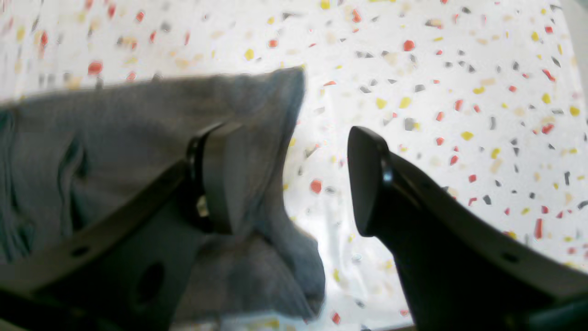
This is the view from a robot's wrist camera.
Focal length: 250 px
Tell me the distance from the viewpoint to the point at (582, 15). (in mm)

It's roughly 271 mm from the lens.

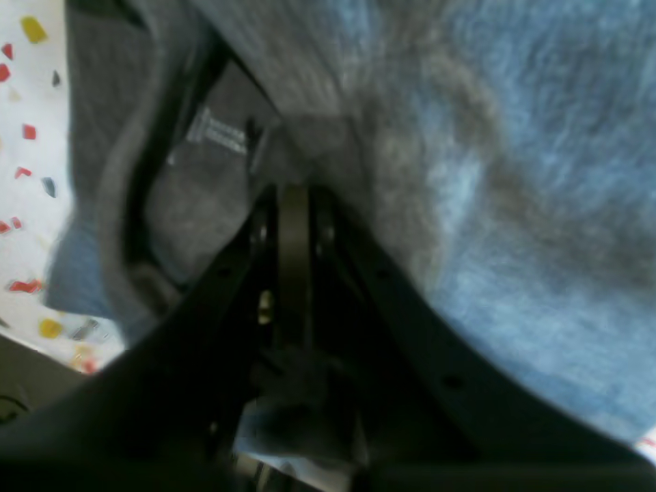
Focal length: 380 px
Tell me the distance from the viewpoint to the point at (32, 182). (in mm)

It's roughly 175 mm from the lens.

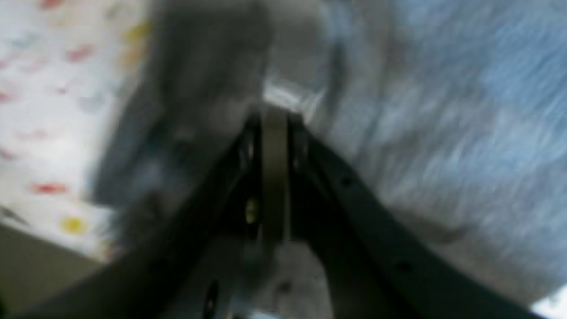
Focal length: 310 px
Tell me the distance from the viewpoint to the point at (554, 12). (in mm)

It's roughly 110 mm from the lens.

